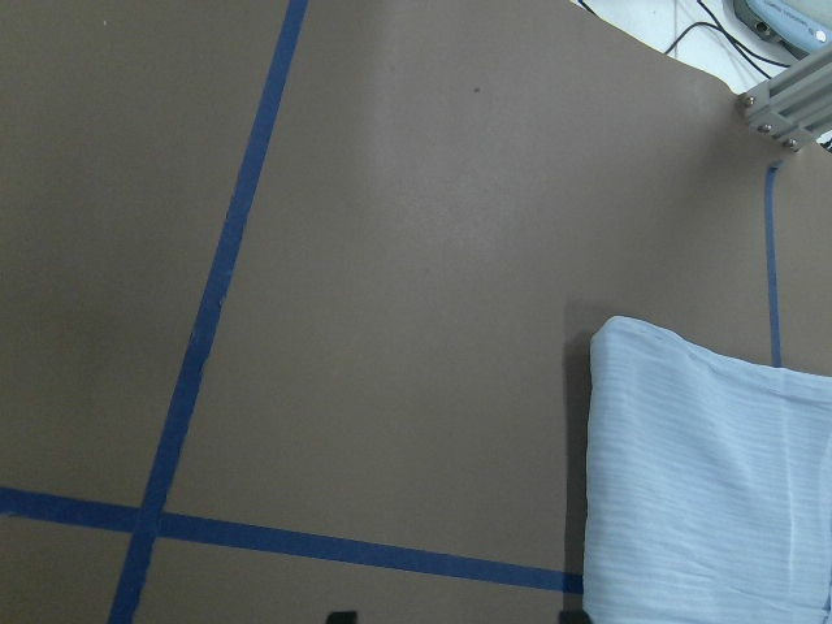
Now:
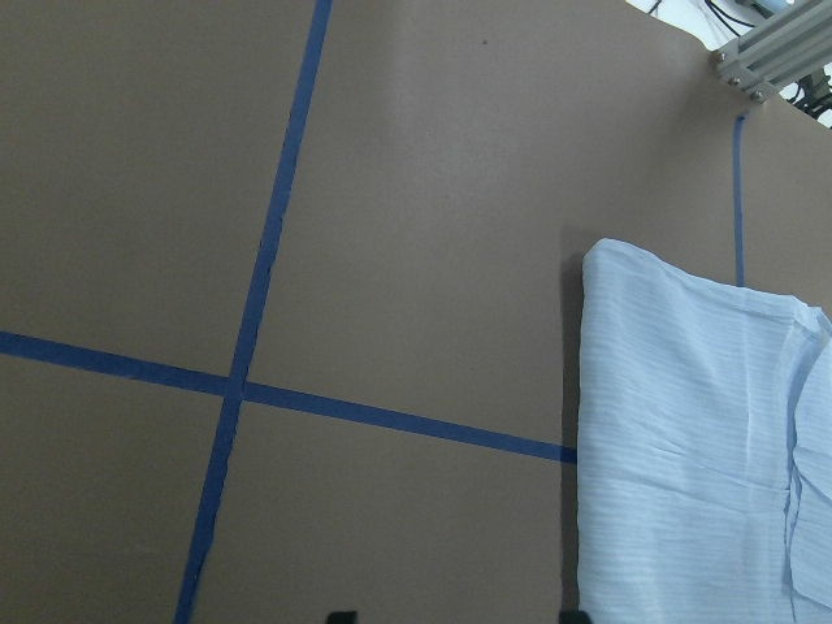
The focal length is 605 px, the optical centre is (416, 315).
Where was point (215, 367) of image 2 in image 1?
[123, 496]
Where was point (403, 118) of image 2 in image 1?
[377, 181]
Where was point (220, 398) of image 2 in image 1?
[127, 535]
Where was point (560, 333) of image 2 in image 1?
[563, 431]
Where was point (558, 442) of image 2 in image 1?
[560, 568]
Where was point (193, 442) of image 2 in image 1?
[87, 596]
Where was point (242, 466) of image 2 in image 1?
out of view
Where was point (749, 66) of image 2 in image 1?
[782, 112]
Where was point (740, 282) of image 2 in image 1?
[777, 362]
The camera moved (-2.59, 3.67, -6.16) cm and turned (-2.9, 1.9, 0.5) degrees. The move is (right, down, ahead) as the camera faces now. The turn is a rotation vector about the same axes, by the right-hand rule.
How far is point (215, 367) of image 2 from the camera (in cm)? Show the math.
In image 1: (123, 496)
Lens distortion: small
Without the rotation = (123, 496) rotated by (2.9, -1.9, -0.5) degrees = (104, 468)
Shift in x = 104 - 215 = -111 px
Pixels from centre = 104 - 416 = -312 px
Depth = (focal length * move right - pixels from centre * move ahead) / shift = (605 * (-2.59) - (-312) * (-6.16)) / (-111) = (-1566.95 - 1921.92) / (-111) = -3488.87 / (-111) = 31.4 cm
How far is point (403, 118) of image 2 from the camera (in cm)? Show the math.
In image 1: (377, 181)
Lens distortion: small
Without the rotation = (377, 181) rotated by (2.9, -1.9, -0.5) degrees = (355, 149)
Shift in x = 355 - 403 = -48 px
Pixels from centre = 355 - 416 = -61 px
Depth = (focal length * move right - pixels from centre * move ahead) / shift = (605 * (-2.59) - (-61) * (-6.16)) / (-48) = (-1566.95 - 375.76) / (-48) = -1942.71 / (-48) = 40.5 cm
